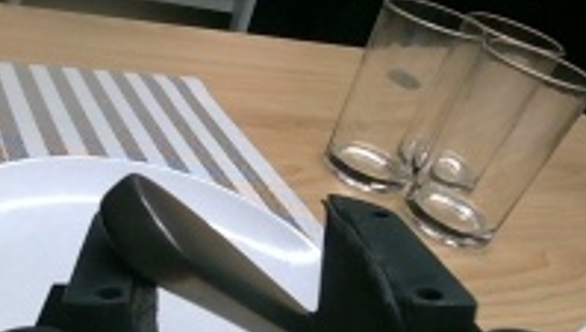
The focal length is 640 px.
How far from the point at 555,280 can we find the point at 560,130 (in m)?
0.096

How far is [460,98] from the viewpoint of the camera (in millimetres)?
381

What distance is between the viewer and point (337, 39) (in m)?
2.627

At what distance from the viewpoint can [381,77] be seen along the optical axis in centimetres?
39.5

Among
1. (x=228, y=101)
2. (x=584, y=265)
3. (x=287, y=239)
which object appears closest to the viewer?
(x=287, y=239)

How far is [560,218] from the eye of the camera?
49.4cm

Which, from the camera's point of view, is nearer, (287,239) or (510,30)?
(287,239)

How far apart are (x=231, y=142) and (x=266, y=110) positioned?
73 mm

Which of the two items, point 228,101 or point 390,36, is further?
point 228,101

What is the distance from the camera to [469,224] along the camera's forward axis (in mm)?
393

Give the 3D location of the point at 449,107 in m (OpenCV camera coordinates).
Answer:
(0.086, -0.033, 0.389)

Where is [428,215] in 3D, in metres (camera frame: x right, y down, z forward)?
(0.079, 0.031, 0.402)

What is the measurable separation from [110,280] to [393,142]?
34.2 centimetres

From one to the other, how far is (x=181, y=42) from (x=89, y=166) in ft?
0.876

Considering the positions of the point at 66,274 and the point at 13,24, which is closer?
the point at 66,274

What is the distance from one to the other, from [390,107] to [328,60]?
10.01 inches

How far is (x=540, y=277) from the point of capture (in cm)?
40.5

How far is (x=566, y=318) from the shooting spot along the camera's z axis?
37.5 centimetres

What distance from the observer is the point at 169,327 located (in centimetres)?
24.8

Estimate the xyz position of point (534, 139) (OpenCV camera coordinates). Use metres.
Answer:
(0.125, -0.013, 0.368)

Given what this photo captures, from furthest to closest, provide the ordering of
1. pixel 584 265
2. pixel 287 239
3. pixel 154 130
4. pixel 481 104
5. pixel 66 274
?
pixel 584 265
pixel 154 130
pixel 481 104
pixel 287 239
pixel 66 274

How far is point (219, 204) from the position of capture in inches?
12.56
